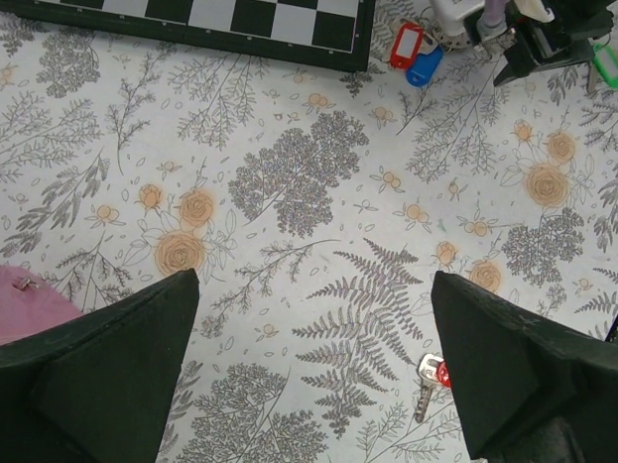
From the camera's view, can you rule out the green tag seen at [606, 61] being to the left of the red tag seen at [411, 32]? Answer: yes
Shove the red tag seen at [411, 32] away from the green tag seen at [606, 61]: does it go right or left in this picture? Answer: left
